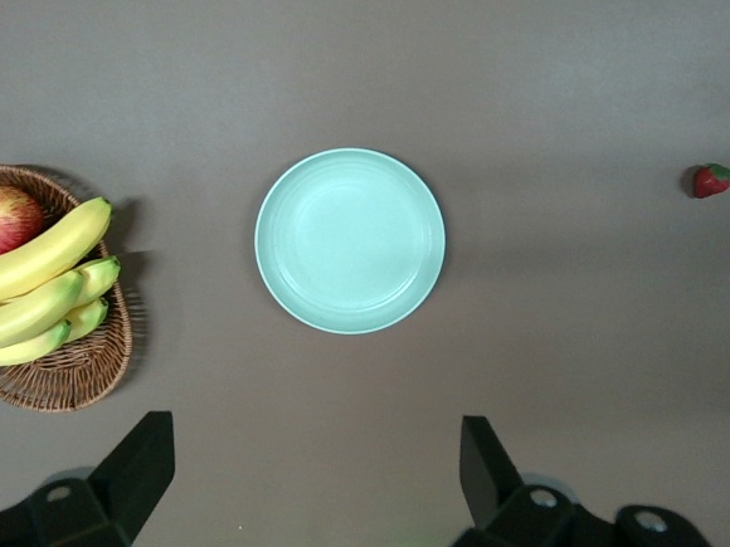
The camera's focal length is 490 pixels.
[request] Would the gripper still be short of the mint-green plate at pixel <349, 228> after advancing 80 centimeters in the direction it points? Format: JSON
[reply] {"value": false}
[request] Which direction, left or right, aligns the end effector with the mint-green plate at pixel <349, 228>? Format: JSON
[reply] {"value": "right"}
